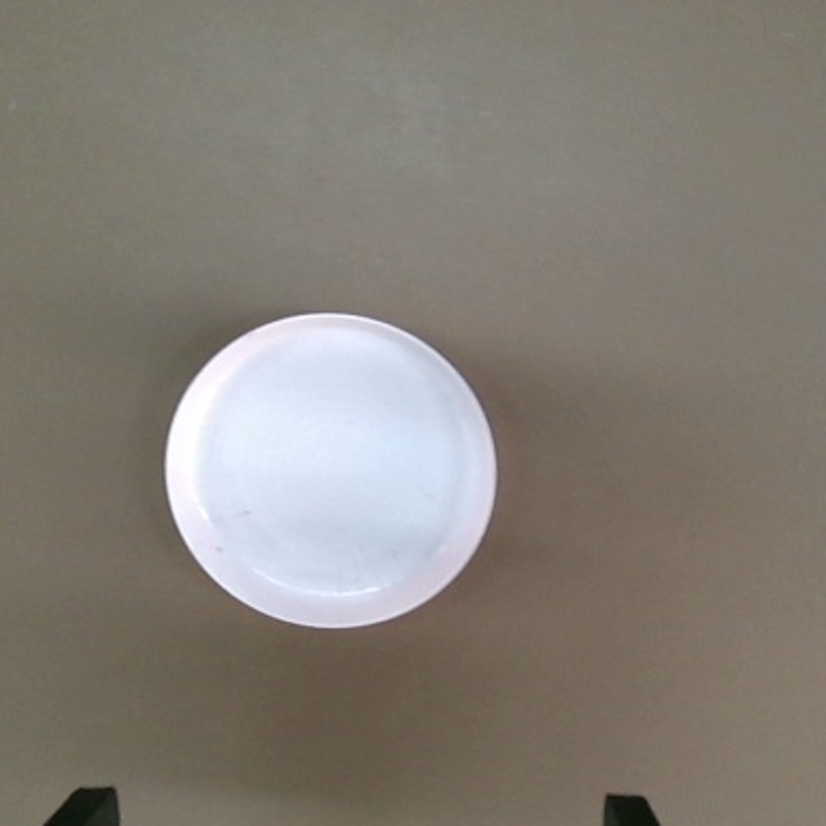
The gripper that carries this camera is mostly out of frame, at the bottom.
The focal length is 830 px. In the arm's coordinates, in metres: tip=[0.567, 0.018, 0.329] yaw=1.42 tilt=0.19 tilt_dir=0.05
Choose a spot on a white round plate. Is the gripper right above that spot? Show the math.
White round plate: pixel (335, 463)
Where the gripper would land: (375, 448)
Error right in the image ≈ -0.024 m
Error up in the image ≈ -0.008 m
Image right, in the arm's axes = (cos(yaw), sin(yaw)) = (cos(1.42), sin(1.42)) = (0.150, 0.989)
Image up, in the arm's axes = (-sin(yaw), cos(yaw)) = (-0.989, 0.150)
Move = error right × image right + error up × image up = -0.024 × (0.150, 0.989) + (-0.008) × (-0.989, 0.150) = (0.004, -0.025) m
New position = tip + move = (0.567, 0.018) + (0.004, -0.025) = (0.571, -0.007) m
Distance to move = √(0.004² + (-0.025)²) = 0.025 m
Lined up (within 0.02 m)? 0.025 ≥ 0.02, so no
